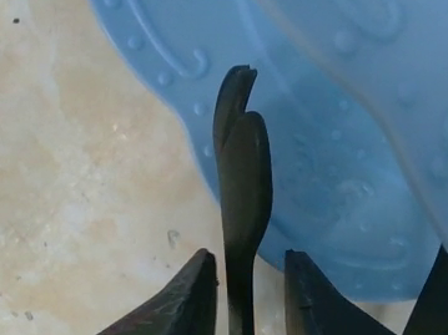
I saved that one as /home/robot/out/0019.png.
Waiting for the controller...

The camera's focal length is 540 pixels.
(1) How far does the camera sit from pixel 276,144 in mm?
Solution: The range from the camera to pixel 276,144 is 167 millimetres.
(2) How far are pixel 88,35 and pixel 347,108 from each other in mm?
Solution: The estimated distance from pixel 347,108 to pixel 88,35 is 84 millimetres.
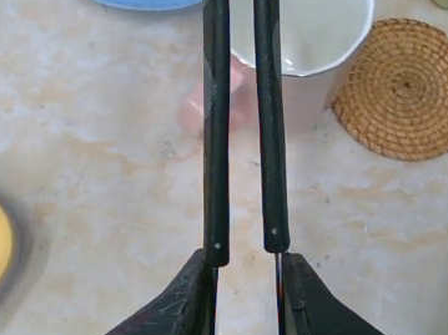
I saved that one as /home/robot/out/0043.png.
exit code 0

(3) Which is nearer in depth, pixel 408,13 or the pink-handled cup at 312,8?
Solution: Between pixel 408,13 and the pink-handled cup at 312,8, the lens is nearest to the pink-handled cup at 312,8.
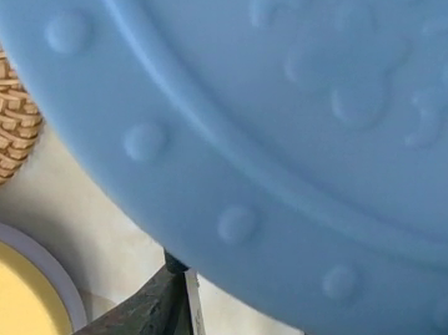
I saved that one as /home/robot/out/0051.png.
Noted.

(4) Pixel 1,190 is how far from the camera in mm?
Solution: Relative to the camera, pixel 1,190 sits at a depth of 180 millimetres.
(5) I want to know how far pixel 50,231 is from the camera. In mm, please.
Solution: Measured from the camera, pixel 50,231 is 181 millimetres away.
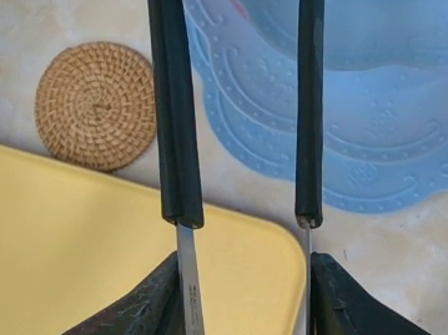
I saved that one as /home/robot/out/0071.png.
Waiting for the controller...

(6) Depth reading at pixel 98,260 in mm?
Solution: Pixel 98,260 appears at a camera distance of 397 millimetres.
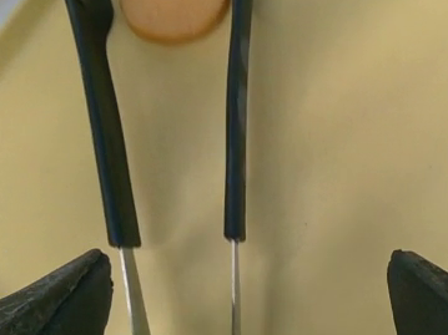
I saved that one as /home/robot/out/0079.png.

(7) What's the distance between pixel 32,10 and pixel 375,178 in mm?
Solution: Going straight from pixel 32,10 to pixel 375,178 covers 155 millimetres.
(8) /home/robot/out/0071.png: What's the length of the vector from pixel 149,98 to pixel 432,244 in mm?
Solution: Pixel 149,98 and pixel 432,244 sit about 225 millimetres from each other.
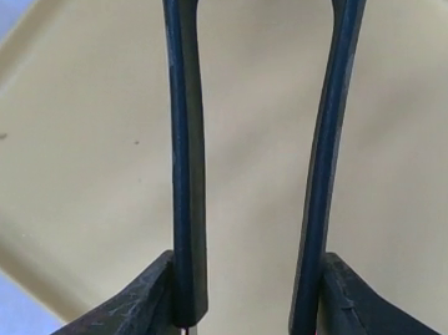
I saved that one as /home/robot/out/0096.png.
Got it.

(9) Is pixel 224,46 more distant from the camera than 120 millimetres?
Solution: Yes.
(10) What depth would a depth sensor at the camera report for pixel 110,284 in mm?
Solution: In camera coordinates, pixel 110,284 has a depth of 244 millimetres.
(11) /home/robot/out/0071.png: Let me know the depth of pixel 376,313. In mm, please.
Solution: Seen from the camera, pixel 376,313 lies at a depth of 95 millimetres.
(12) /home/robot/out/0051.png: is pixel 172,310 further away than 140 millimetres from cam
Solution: No.
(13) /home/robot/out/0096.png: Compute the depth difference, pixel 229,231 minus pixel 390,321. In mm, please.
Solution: With pixel 390,321 set to zero depth, pixel 229,231 sits at 149 millimetres.
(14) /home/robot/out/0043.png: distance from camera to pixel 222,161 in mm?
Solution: The depth of pixel 222,161 is 140 millimetres.
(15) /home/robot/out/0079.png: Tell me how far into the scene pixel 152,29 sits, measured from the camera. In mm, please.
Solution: Seen from the camera, pixel 152,29 lies at a depth of 217 millimetres.
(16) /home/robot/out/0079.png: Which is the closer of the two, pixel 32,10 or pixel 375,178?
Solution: Depth-wise, of pixel 32,10 and pixel 375,178, the nearer is pixel 375,178.
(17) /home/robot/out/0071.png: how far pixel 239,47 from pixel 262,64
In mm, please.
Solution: The segment joining pixel 239,47 and pixel 262,64 has a length of 15 millimetres.
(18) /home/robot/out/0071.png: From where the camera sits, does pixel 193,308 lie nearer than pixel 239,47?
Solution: Yes.
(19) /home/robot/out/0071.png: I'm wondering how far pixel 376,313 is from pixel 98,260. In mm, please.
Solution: The distance from pixel 98,260 to pixel 376,313 is 327 millimetres.
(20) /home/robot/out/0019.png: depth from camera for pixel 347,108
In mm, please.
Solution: The estimated depth of pixel 347,108 from the camera is 170 millimetres.
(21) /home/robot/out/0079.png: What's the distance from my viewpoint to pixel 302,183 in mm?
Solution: The camera sees pixel 302,183 at a depth of 204 millimetres.
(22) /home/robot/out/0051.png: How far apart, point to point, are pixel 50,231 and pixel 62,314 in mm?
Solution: Between pixel 50,231 and pixel 62,314, the distance is 27 millimetres.
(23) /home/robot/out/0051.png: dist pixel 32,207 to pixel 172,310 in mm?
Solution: Pixel 32,207 and pixel 172,310 sit about 94 millimetres from each other.
